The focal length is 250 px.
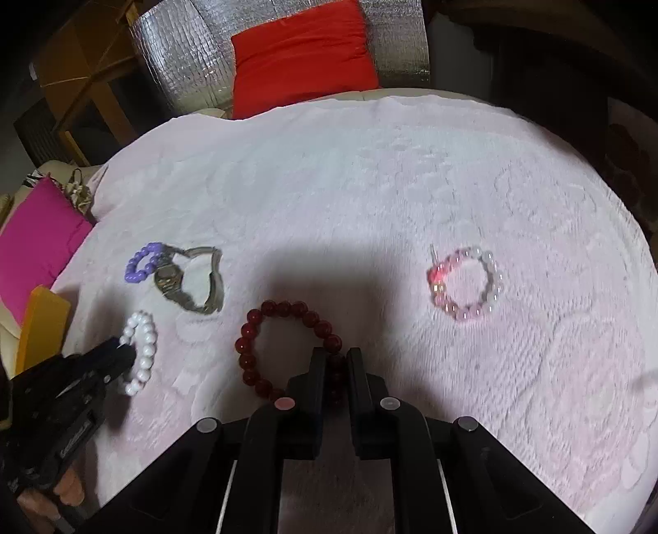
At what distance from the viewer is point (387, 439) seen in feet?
0.221

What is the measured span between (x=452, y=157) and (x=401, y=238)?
0.116 metres

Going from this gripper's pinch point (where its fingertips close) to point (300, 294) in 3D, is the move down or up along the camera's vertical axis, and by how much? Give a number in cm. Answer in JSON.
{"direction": "up", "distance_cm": 3.4}

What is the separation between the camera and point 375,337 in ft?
0.413

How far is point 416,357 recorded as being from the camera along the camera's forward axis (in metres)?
0.116

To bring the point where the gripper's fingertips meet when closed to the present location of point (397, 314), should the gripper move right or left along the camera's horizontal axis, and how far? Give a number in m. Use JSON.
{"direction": "right", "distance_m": 0.033}

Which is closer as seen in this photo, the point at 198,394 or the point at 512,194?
the point at 198,394

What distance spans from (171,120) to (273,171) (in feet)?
1.765

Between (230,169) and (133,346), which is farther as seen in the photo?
(230,169)

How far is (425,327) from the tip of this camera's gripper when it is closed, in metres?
0.050

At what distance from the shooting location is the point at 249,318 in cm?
13.9

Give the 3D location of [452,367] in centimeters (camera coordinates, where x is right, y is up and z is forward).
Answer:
(5.8, -3.8, 10.9)

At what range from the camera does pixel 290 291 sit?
14.9 cm

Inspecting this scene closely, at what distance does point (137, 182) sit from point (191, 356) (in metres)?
0.528

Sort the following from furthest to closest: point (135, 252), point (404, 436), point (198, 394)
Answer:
point (135, 252), point (198, 394), point (404, 436)

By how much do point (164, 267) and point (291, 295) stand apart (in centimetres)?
12.3

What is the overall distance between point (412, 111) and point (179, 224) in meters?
0.311

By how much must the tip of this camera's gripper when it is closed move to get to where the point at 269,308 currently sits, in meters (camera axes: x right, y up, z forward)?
(-0.037, 0.026, 0.011)

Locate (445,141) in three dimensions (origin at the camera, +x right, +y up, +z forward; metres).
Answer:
(0.115, 0.152, 0.207)

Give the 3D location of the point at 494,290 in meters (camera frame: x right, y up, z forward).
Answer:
(0.092, 0.000, 0.123)

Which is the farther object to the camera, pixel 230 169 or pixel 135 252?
pixel 230 169

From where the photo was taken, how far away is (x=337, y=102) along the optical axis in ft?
1.112

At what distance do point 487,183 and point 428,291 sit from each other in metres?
0.120

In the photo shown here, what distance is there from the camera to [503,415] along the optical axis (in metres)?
0.089

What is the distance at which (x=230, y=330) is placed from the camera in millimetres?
141

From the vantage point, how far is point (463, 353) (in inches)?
4.38

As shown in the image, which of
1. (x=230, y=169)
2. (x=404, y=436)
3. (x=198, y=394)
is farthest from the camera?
(x=230, y=169)
